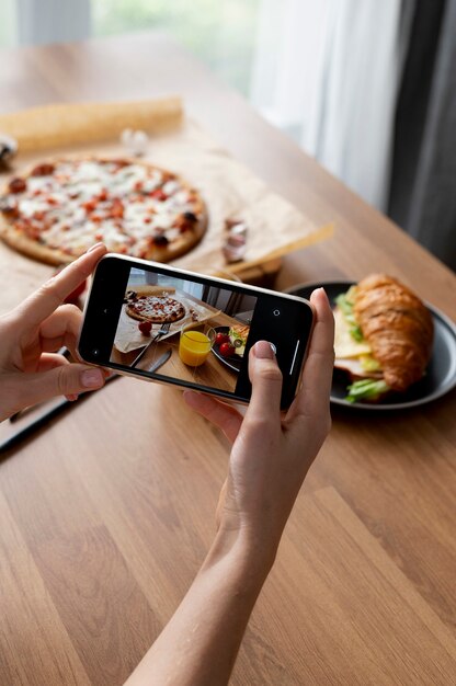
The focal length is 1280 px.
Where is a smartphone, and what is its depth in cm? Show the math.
Location: (190, 327)
Edges: (84, 309), (306, 346)
Span in the image = sqrt((306 - 84)^2 + (346 - 309)^2) = 225 px
True span: about 15.3 cm
Depth = focal length * true span / span in the image = 1280 * 15.3 / 225 = 87.0 cm
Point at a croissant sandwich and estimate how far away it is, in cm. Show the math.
Location: (382, 336)
Edges: (377, 399), (382, 274)
Span in the image = sqrt((382 - 377)^2 + (399 - 274)^2) = 125 px
True span: about 10.3 cm
Depth = focal length * true span / span in the image = 1280 * 10.3 / 125 = 105.5 cm
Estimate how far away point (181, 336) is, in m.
0.879
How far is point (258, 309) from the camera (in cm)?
86.6
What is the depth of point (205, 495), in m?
0.949
